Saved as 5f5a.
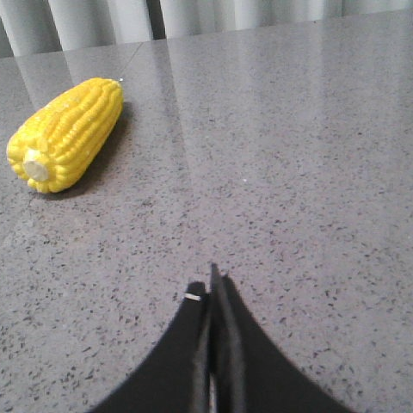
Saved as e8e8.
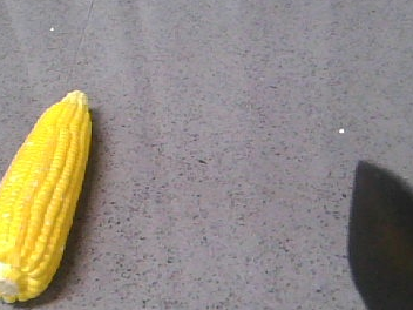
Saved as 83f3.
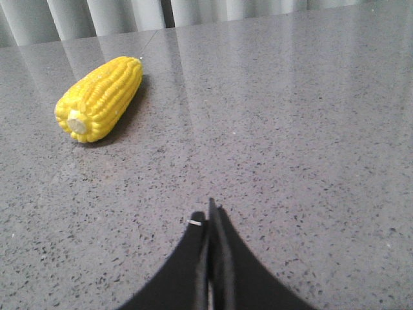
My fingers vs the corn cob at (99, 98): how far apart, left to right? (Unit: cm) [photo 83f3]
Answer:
Left by 9.8 cm.
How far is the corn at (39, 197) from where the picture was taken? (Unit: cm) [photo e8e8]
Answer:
34.8 cm.
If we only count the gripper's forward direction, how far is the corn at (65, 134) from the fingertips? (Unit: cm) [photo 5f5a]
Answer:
18.4 cm.
